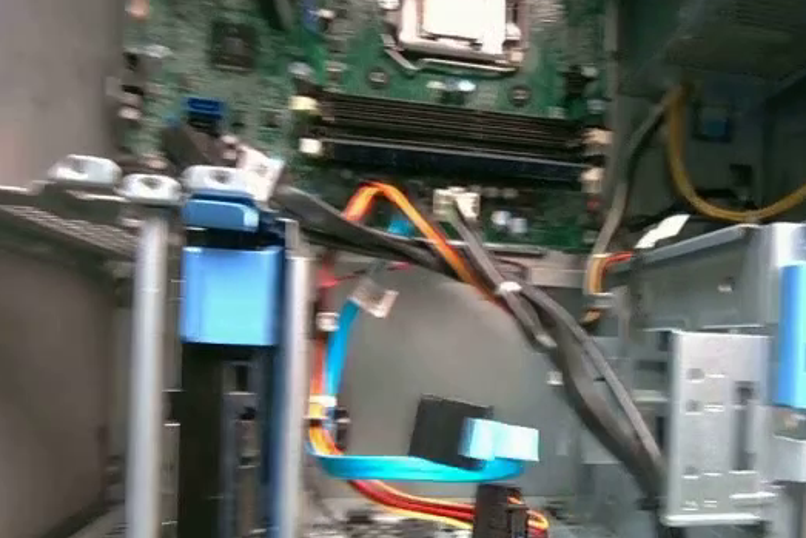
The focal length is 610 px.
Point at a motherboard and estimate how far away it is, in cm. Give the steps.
Pixel: (429, 82)
Edges: (116, 112), (607, 112)
Size in the image = 607 - 116 = 491 px
True size ≈ 24.9 cm
Depth = focal length × true size / size in the image = 610 × 24.9 / 491 = 30.9 cm
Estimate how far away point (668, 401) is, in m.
0.19
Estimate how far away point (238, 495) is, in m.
0.17
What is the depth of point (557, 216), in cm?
33.5
